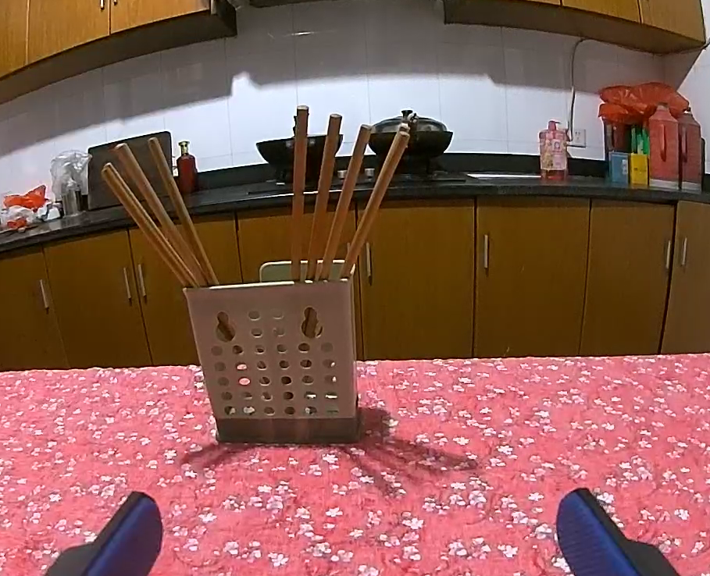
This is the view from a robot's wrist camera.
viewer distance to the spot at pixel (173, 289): 1.5m
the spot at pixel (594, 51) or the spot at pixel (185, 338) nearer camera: the spot at pixel (185, 338)
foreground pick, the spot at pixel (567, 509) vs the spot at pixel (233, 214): the spot at pixel (567, 509)
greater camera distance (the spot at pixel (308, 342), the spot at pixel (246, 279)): the spot at pixel (246, 279)
